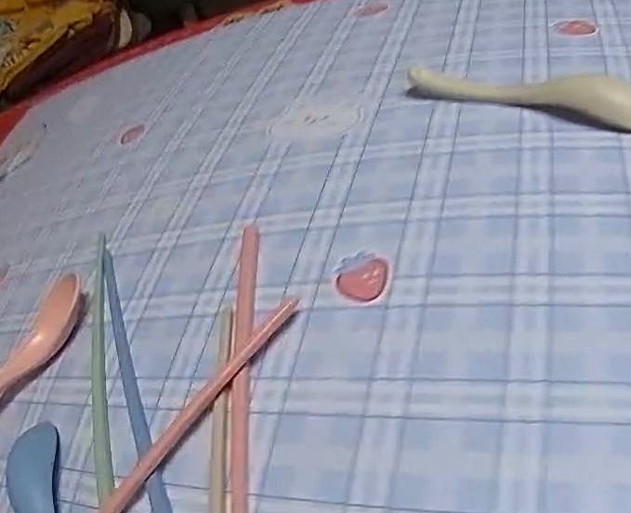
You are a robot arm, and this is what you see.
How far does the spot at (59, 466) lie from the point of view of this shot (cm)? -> 25.1
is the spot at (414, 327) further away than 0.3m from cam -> no
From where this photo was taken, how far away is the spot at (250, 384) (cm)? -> 23.5
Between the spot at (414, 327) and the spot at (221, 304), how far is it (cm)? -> 10.1
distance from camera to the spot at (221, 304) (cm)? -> 27.7
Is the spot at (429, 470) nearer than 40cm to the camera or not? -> yes
